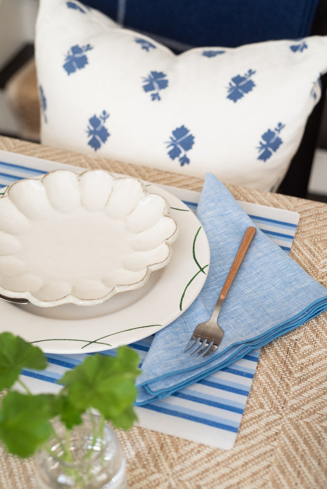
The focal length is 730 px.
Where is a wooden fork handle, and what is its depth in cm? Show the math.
Location: (238, 260)
Edge pixels: (221, 299), (252, 227)
Apparent size = √((252 − 221)² + (299 − 227)²) = 78 px
Real size ≈ 9.7 cm
Depth = focal length × real size / apparent size = 730 × 9.7 / 78 = 90.8 cm
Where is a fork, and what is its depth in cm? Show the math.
Location: (211, 326)
Edge pixels: (198, 354), (252, 227)
Apparent size = √((252 − 198)² + (354 − 227)²) = 138 px
Real size ≈ 15.5 cm
Depth = focal length × real size / apparent size = 730 × 15.5 / 138 = 82.0 cm
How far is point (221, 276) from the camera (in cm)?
88.9
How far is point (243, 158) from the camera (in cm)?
119.1
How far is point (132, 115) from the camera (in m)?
1.19
